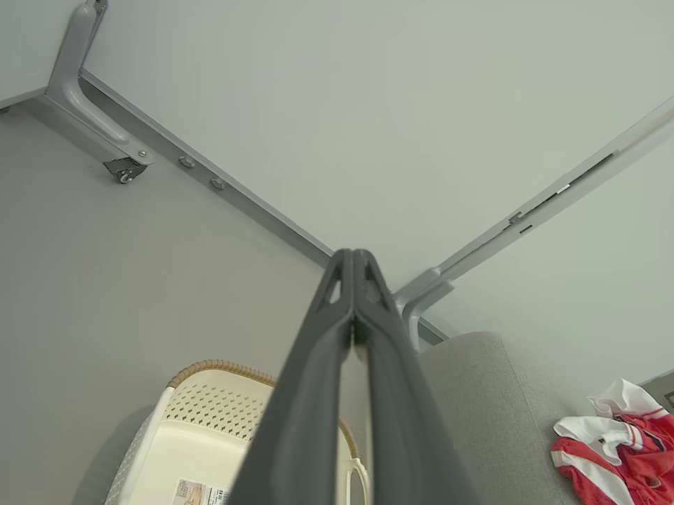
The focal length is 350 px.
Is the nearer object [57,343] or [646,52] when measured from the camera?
[57,343]

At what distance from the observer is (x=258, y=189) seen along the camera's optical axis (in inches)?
32.71

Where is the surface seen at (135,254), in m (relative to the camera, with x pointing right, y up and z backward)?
(-0.360, -0.004, -0.617)

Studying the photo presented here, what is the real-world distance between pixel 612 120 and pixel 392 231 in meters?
0.53

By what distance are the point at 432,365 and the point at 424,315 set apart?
0.32 meters

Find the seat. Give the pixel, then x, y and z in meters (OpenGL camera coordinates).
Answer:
[489,407], at (0.268, -0.273, -0.607)

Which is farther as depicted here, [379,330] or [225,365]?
[225,365]

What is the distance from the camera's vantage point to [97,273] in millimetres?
551

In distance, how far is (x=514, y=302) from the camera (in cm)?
101.7

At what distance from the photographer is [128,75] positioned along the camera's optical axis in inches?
26.86

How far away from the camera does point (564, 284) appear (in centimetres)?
96.4

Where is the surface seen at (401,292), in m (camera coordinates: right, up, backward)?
(0.187, -0.116, -1.000)

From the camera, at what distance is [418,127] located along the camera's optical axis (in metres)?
0.72

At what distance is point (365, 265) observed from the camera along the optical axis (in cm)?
9.5

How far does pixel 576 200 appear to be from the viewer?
2.656ft

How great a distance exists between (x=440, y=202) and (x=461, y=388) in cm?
41.9

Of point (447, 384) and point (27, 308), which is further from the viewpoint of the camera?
point (447, 384)

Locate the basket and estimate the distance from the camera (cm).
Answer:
(208, 392), 46.4 cm

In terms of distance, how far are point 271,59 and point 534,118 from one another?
553mm
